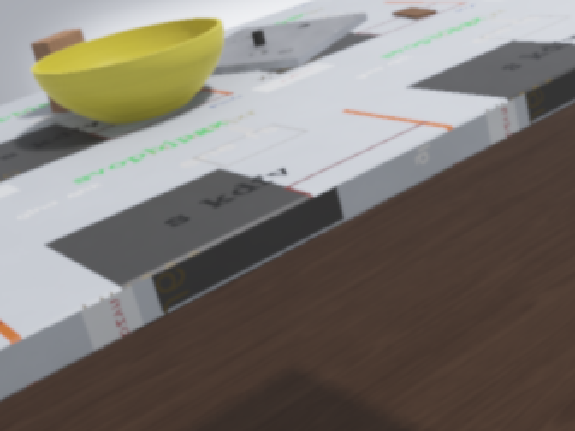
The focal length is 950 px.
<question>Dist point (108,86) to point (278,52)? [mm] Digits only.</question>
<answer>231</answer>
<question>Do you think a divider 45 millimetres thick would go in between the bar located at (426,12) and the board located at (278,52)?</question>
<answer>No.</answer>
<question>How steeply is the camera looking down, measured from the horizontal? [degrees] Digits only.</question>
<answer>21</answer>
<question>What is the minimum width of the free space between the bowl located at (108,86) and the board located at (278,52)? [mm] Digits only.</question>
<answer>34</answer>
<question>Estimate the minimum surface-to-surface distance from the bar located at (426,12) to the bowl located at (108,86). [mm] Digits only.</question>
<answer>238</answer>
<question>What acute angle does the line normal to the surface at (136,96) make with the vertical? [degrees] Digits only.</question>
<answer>52</answer>
